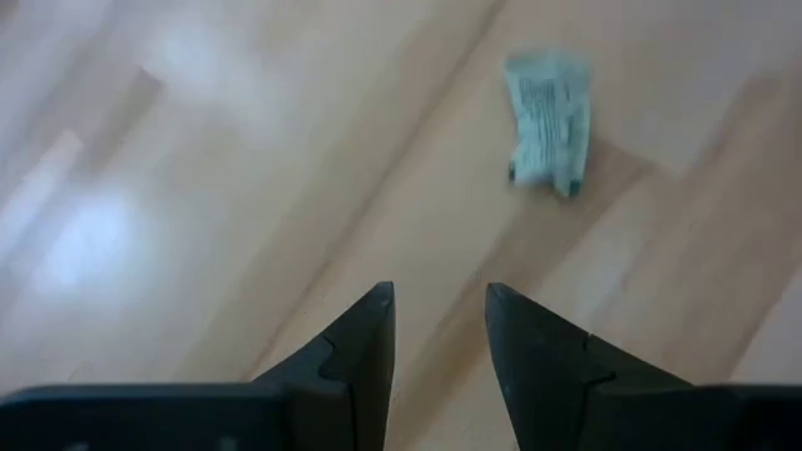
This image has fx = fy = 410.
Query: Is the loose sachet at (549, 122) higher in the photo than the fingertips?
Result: yes
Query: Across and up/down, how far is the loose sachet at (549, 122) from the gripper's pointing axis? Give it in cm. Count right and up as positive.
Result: [+4.6, +4.1]
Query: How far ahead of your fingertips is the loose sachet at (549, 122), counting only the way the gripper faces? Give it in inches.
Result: 2.6
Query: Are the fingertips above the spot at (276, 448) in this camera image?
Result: yes
